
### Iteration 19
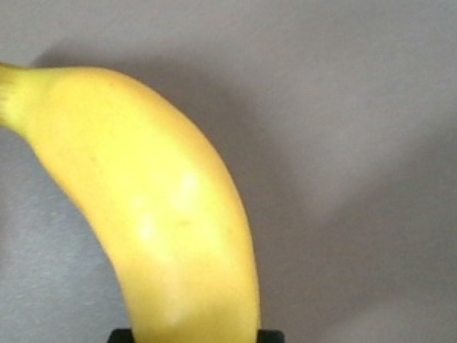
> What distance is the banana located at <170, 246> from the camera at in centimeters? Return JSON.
{"result_cm": 14.3}
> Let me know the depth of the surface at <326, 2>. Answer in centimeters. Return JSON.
{"result_cm": 18.7}

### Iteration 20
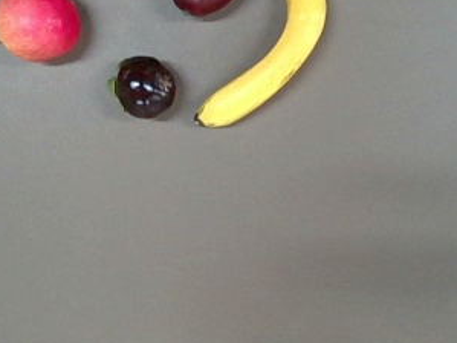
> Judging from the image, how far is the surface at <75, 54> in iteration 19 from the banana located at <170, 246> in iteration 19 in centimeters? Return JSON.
{"result_cm": 8.8}
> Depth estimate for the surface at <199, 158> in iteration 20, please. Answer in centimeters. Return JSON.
{"result_cm": 62.2}
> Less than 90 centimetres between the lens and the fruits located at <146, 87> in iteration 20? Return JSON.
{"result": true}
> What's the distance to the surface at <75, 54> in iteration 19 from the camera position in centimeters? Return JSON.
{"result_cm": 19.8}
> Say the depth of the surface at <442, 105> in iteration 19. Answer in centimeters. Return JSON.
{"result_cm": 18.6}
